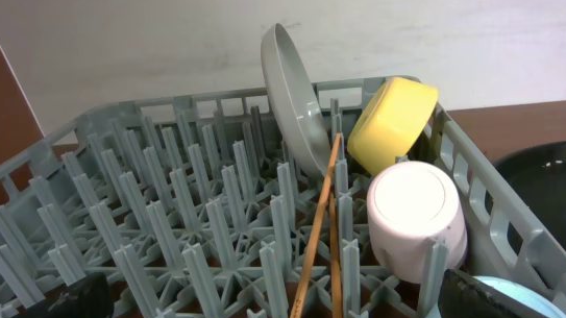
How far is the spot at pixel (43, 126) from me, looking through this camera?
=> It's 0.682m away.
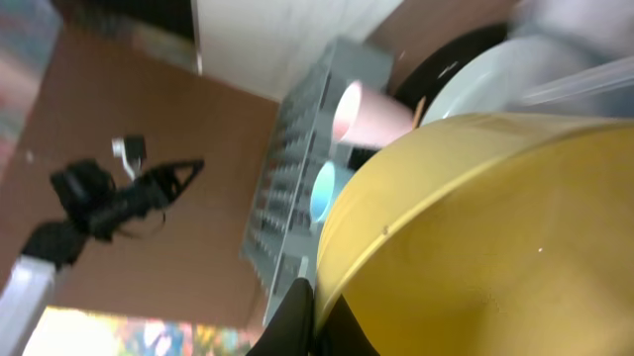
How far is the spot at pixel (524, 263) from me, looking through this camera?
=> It's 0.126m away.
